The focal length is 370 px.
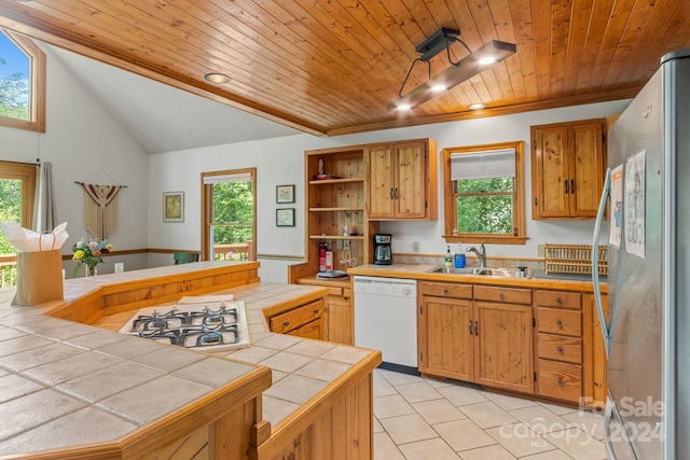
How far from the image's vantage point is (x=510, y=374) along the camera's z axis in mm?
2990

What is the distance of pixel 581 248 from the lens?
314cm

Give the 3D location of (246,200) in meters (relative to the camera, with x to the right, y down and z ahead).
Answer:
(-1.42, -0.42, 5.38)

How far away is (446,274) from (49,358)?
2.93m

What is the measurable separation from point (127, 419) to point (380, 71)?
2.72m

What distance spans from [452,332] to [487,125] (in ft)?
6.71

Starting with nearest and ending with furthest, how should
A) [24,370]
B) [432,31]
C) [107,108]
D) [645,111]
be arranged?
[24,370] < [645,111] < [432,31] < [107,108]

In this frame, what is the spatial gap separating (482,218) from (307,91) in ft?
6.92

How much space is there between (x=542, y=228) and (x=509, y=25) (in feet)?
6.60

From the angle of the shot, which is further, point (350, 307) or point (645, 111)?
point (350, 307)

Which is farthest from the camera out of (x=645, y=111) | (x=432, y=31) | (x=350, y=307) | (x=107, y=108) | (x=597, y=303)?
(x=107, y=108)

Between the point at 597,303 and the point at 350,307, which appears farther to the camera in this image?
the point at 350,307

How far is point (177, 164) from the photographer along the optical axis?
19.3ft

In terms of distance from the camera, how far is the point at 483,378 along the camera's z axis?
309 centimetres

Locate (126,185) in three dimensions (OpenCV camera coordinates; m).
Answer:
(-3.45, -0.70, 5.90)

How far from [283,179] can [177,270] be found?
261cm

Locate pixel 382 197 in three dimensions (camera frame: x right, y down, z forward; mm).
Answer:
(391, -340, 3924)

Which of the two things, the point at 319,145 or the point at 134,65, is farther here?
the point at 319,145

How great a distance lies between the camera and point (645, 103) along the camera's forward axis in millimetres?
1086

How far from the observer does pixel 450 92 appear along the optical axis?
3.19 meters

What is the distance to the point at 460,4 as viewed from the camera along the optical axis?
1921 mm

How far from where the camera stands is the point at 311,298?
7.74 ft

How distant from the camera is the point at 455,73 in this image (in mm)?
2346
